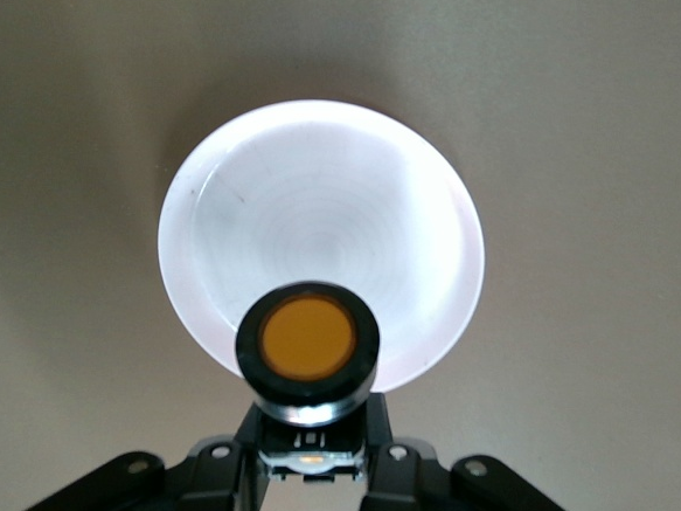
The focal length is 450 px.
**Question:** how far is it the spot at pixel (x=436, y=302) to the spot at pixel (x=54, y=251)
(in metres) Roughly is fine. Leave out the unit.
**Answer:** 0.24

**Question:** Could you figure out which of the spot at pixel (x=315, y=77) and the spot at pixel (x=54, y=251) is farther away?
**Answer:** spot at pixel (x=54, y=251)

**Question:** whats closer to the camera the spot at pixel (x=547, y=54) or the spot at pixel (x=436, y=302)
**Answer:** spot at pixel (x=547, y=54)

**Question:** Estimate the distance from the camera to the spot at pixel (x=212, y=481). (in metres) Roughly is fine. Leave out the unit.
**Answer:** 0.11

